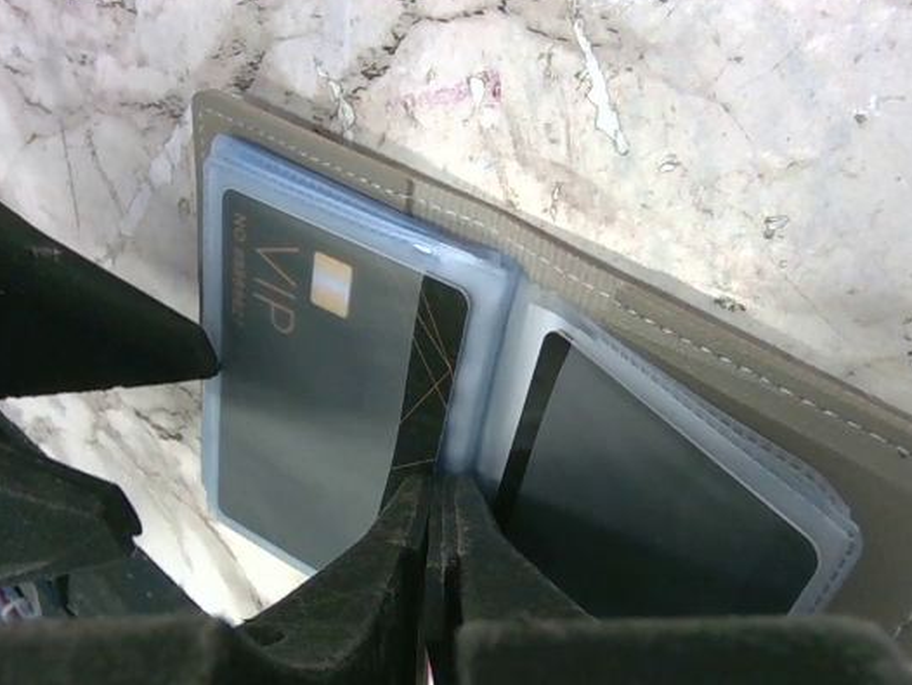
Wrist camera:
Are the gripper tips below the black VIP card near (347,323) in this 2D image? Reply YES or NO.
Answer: YES.
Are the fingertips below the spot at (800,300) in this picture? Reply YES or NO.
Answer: YES.
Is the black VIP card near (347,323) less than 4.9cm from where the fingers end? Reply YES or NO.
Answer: YES.
